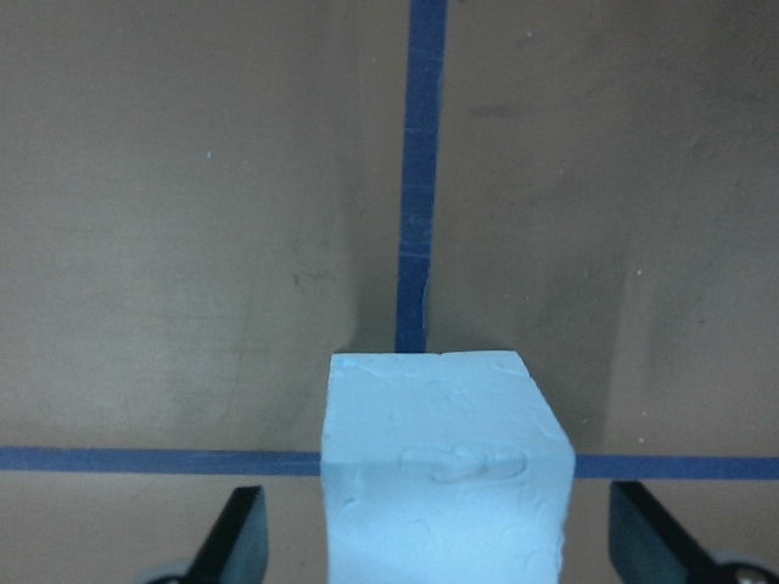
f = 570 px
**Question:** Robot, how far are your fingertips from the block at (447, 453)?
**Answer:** The gap is 3.4 cm.

